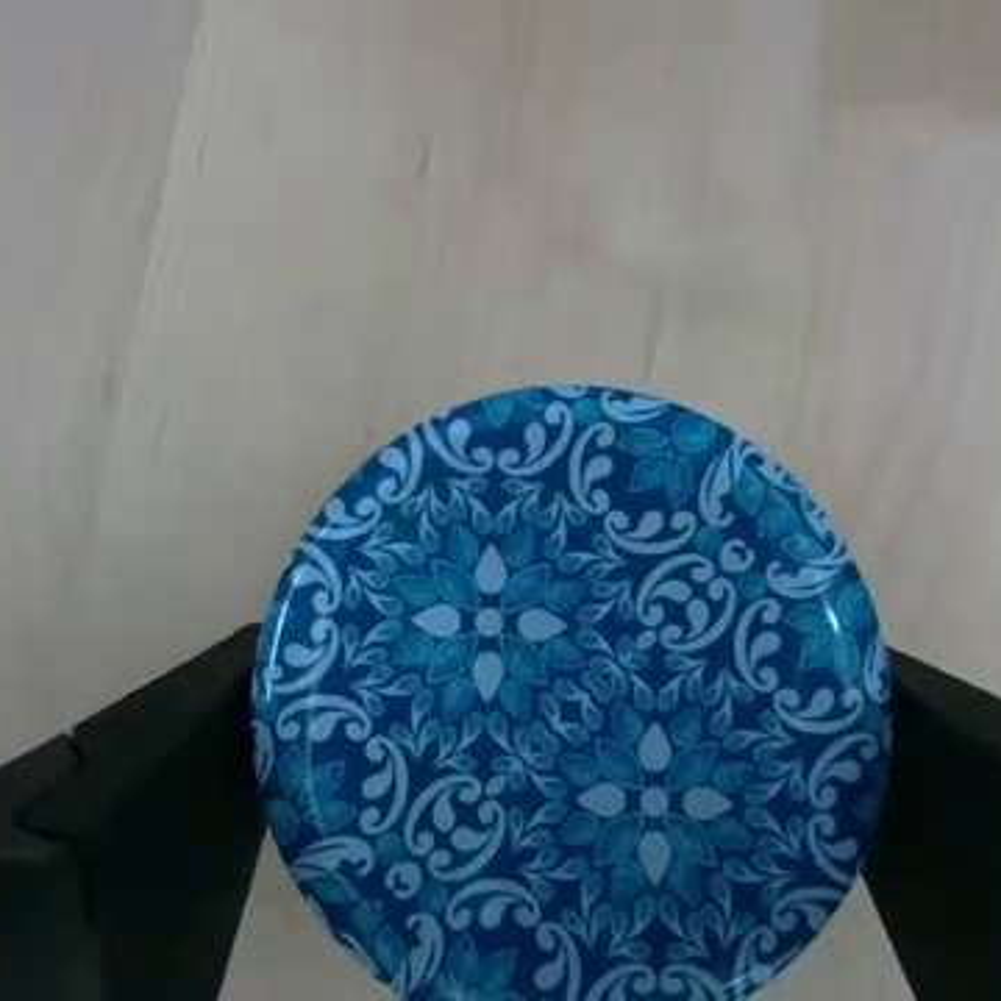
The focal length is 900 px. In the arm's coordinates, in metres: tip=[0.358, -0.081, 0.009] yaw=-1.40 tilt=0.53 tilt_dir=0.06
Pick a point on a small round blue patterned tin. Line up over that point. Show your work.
Small round blue patterned tin: at (574, 699)
Where the gripper would land: (547, 666)
Error right in the image ≈ -0.001 m
Error up in the image ≈ -0.003 m
Image right, in the arm's axes = (cos(yaw), sin(yaw)) = (cos(-1.40), sin(-1.40)) = (0.170, -0.985)
Image up, in the arm's axes = (-sin(yaw), cos(yaw)) = (0.985, 0.170)
Move = error right · image right + error up · image up = -0.001 · (0.170, -0.985) + (-0.003) · (0.985, 0.170) = (-0.003, 0.000) m
New position = tip + move = (0.358, -0.081) + (-0.003, 0.000) = (0.355, -0.081) m
Distance to move = √((-0.003)² + 0.000²) = 0.003 m
Lined up already (within 0.02 m)? 0.003 < 0.02, so yes
